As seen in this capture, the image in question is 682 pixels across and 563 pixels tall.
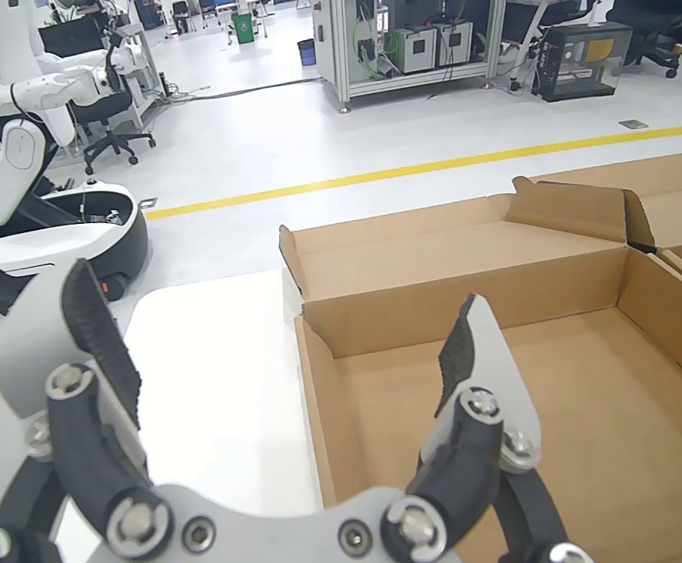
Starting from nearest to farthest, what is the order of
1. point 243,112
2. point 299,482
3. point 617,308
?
point 299,482 < point 617,308 < point 243,112

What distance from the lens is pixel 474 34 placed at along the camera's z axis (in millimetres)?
2923

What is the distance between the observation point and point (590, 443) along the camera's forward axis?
296 millimetres

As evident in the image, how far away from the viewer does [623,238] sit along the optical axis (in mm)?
379

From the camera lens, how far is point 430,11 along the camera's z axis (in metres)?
2.937

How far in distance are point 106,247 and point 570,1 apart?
3390 millimetres

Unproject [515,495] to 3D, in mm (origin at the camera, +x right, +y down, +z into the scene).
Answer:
(35, 44, 80)

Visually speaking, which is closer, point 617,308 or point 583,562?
point 583,562

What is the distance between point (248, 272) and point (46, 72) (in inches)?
41.05

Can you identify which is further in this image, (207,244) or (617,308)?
(207,244)

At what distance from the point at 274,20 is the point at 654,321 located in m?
6.719

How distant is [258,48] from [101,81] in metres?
4.446

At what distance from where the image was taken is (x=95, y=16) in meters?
2.439

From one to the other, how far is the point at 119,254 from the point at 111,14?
279.6 centimetres

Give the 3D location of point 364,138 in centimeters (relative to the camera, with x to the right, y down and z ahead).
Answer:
(15.1, -94.4, 247.6)

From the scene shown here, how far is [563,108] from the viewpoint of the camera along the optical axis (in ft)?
8.568

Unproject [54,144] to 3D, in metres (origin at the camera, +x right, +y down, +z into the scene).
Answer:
(-1.054, -0.515, 1.186)

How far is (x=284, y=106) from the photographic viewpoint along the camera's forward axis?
120.94 inches

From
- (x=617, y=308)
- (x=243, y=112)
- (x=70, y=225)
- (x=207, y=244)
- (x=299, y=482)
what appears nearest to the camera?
(x=299, y=482)

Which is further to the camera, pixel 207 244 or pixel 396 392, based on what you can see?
pixel 207 244

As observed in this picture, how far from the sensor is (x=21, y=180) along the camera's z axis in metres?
1.168

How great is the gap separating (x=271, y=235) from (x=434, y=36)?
2.062 m

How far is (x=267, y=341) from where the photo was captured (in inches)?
15.71
